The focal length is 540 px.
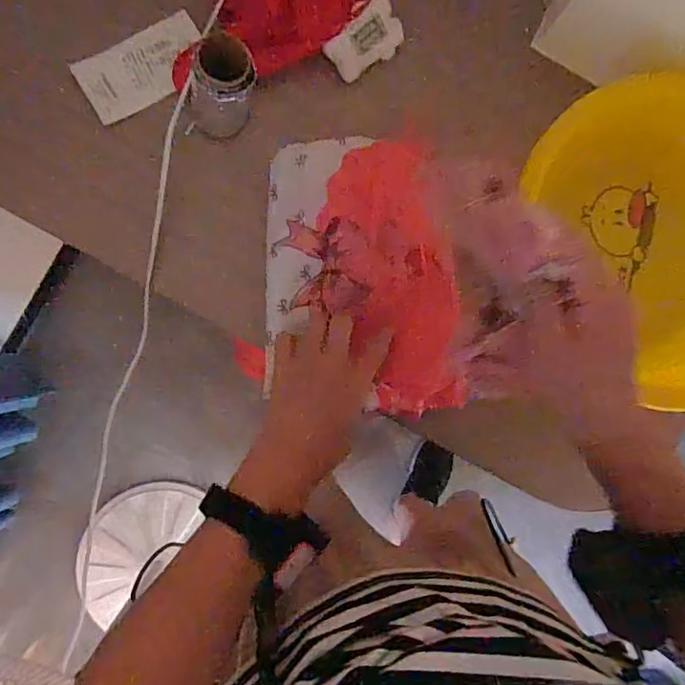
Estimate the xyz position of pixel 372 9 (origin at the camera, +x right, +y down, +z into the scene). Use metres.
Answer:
(0.027, -0.311, 0.499)

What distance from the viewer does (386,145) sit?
518 millimetres

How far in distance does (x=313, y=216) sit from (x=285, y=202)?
0.031 metres

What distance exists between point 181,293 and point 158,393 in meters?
0.320

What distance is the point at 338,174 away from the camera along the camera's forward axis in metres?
0.499

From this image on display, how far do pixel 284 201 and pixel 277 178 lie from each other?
0.078 ft

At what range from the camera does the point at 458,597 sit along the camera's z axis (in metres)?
0.393

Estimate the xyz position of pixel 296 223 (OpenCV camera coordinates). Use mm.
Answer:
(-43, -111, 499)

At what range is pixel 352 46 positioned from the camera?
505 millimetres

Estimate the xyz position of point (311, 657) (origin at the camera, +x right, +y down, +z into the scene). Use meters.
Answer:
(-0.021, 0.218, 0.379)

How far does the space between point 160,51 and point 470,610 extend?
1.830 ft

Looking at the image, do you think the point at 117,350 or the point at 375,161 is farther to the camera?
the point at 117,350

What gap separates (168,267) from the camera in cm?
103.3

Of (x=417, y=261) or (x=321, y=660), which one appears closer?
(x=321, y=660)

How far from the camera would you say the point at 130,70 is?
1.685 ft

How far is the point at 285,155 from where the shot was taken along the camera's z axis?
502 millimetres

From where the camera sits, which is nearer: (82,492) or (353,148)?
(353,148)

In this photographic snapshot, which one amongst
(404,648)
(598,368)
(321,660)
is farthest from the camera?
(598,368)

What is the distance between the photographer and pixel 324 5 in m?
0.537

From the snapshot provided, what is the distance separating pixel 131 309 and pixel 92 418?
10.55 inches

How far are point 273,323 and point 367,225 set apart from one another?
12.8cm

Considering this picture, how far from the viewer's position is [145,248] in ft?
3.268

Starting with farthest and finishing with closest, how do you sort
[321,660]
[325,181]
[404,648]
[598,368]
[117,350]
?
[117,350]
[598,368]
[325,181]
[321,660]
[404,648]
